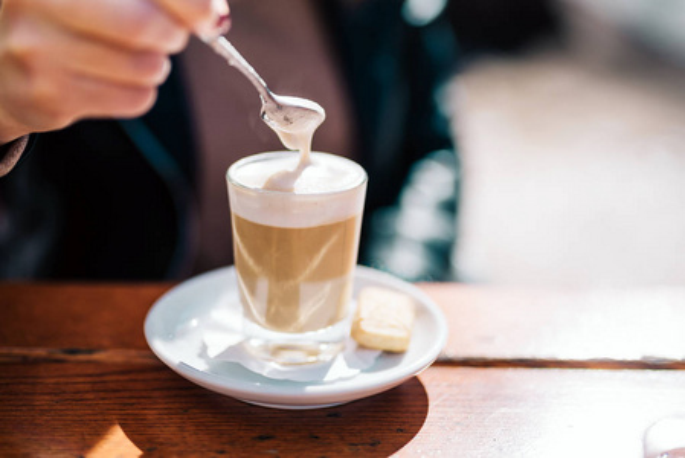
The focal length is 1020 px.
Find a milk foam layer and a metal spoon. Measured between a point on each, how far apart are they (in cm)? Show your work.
Milk foam layer: pixel (308, 191), depth ≈ 47.5 cm
Metal spoon: pixel (272, 103), depth ≈ 46.2 cm
Offset in the image plane ≈ 4.3 cm
Depth offset = 47.5 - 46.2 = 1.3 cm
Straight-line distance = sqrt(offset in the image plane^2 + depth offset^2) = sqrt(4.3^2 + 1.3^2) = 4.5 cm
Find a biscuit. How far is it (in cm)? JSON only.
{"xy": [383, 319], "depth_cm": 49.7}
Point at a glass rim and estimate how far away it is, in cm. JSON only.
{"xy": [289, 193], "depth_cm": 46.8}
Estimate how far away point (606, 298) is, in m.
0.580
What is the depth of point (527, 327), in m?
0.543
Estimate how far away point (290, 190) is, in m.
0.474
